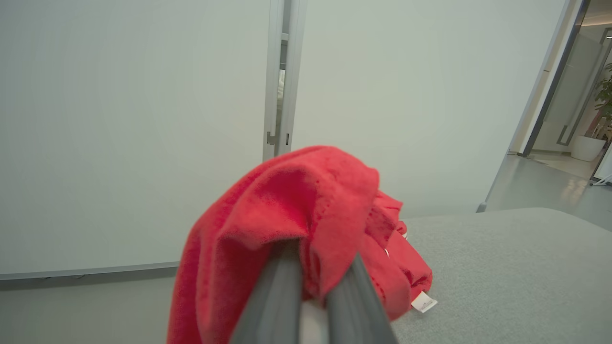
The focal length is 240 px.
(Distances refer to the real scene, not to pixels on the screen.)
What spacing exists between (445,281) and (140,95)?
0.762 meters

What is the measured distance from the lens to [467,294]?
0.355 meters

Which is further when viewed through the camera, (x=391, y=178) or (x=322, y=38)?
(x=391, y=178)

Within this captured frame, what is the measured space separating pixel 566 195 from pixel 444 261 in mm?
2622

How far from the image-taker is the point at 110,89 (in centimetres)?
53.6

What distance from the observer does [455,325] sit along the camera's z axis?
30.2 centimetres

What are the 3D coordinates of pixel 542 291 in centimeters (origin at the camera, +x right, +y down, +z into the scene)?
(39.0, 17.2, 36.7)

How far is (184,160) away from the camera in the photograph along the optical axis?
0.650 m

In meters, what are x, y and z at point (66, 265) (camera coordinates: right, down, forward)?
(-0.731, 0.236, 0.669)

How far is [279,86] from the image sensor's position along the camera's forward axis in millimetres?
644

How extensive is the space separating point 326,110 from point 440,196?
24.19 inches

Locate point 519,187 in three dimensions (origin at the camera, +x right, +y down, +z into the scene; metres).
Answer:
(1.927, -0.009, 2.066)

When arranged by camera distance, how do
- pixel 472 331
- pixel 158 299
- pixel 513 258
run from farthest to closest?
1. pixel 158 299
2. pixel 513 258
3. pixel 472 331

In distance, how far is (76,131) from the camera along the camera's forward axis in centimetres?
55.1

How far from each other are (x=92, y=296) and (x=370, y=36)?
1.128 meters

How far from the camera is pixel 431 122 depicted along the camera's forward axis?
800mm

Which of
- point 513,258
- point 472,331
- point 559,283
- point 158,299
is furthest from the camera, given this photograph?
point 158,299

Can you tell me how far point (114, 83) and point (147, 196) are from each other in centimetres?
29.7

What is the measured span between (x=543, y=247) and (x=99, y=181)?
1.098m

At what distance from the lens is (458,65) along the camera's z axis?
73.6 centimetres

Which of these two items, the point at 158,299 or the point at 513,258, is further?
the point at 158,299

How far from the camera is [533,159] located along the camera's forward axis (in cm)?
307.4
